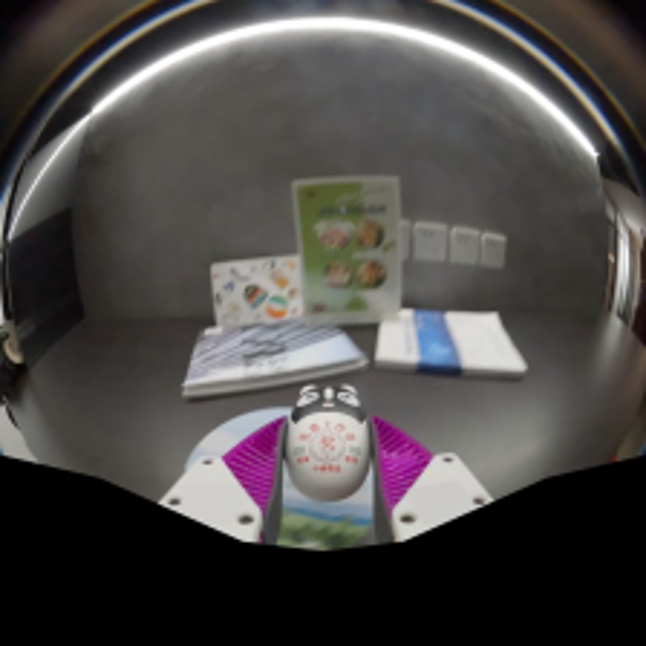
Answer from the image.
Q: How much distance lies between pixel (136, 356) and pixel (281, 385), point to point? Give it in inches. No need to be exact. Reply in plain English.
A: Best guess: 14 inches.
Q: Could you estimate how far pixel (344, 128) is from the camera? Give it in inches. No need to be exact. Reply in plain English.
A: It's roughly 18 inches from the lens.
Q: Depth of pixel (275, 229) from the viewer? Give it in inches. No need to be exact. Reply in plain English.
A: The camera is 22 inches from pixel (275, 229).
